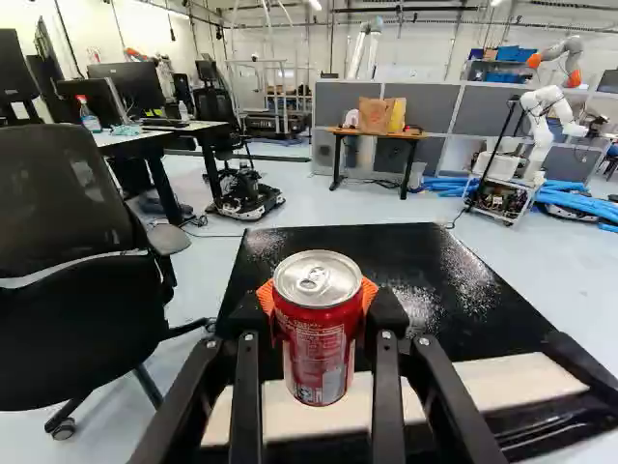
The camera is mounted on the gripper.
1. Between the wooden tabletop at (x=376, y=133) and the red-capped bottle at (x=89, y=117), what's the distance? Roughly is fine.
about 8 feet
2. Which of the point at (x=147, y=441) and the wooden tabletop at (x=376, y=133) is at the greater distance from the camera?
the wooden tabletop at (x=376, y=133)
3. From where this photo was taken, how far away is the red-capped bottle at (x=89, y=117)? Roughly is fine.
about 5 feet
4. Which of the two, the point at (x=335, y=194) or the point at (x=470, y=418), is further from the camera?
the point at (x=335, y=194)
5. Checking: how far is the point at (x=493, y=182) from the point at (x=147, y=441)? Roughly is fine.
about 10 feet
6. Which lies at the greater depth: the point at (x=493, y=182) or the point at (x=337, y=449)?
the point at (x=493, y=182)
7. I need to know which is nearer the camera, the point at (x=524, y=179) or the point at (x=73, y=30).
the point at (x=524, y=179)
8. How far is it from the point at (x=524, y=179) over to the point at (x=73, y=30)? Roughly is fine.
about 28 feet
